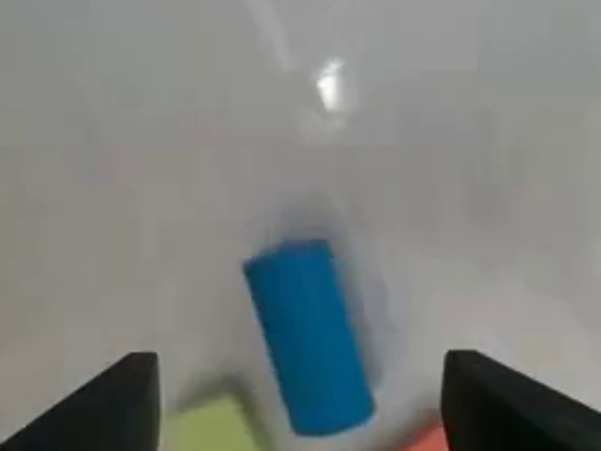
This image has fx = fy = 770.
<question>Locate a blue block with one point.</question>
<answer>[311, 337]</answer>
